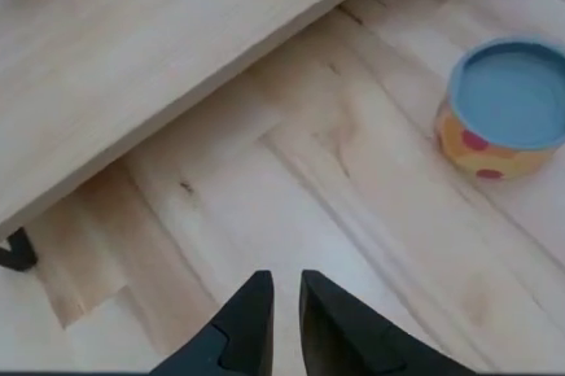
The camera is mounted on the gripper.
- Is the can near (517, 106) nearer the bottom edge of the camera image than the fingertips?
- No.
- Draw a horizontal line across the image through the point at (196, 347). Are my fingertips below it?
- No.
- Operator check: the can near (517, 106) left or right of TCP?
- Right.
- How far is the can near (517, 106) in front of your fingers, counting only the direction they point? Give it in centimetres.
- 11 cm forward.
